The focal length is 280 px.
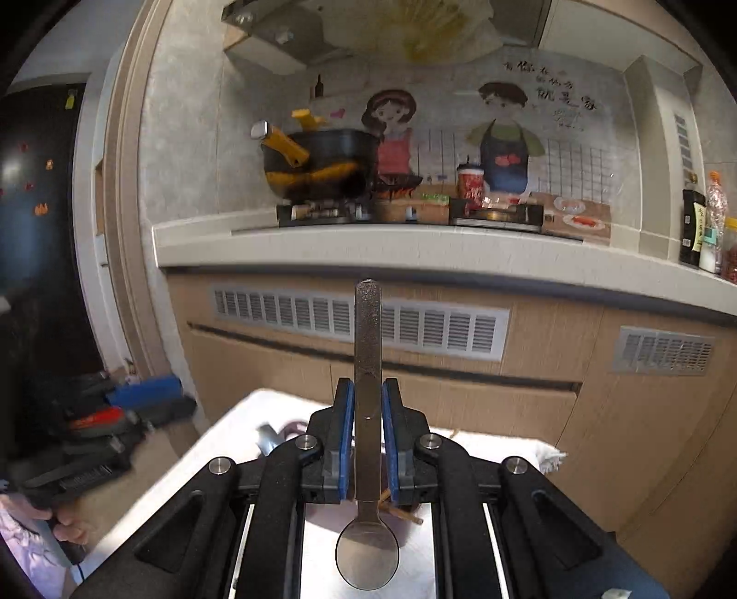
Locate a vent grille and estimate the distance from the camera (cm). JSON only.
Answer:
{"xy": [442, 327], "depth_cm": 40.9}

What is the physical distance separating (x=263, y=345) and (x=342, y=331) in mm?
208

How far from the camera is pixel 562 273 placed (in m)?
0.297

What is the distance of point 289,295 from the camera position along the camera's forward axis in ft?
1.608

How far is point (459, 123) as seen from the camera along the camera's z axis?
74.1 centimetres

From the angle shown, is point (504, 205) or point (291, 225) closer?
point (291, 225)

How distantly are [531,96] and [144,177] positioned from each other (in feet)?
3.841

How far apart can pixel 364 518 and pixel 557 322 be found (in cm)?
36.7

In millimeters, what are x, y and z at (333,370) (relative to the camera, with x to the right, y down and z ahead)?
(-61, 105, 514)

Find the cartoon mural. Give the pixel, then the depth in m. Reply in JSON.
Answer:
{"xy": [484, 152], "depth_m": 0.749}

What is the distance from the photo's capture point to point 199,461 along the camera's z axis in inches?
14.52

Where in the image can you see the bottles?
[693,228]

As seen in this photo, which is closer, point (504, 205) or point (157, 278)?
point (157, 278)

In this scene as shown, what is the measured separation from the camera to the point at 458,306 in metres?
0.390

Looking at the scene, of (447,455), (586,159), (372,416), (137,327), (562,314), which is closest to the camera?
(447,455)

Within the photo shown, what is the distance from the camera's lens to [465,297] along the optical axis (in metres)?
0.382

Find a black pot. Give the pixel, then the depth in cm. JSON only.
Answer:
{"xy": [323, 161], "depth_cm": 55.8}

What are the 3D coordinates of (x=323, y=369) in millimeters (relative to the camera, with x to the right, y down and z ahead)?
(-81, 105, 522)

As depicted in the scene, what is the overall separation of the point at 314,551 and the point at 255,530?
31.9 centimetres

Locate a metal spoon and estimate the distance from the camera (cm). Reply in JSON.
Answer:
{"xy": [367, 507], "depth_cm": 11.3}

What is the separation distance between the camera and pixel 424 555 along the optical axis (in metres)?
0.244

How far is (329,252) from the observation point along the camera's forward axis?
1.338 feet
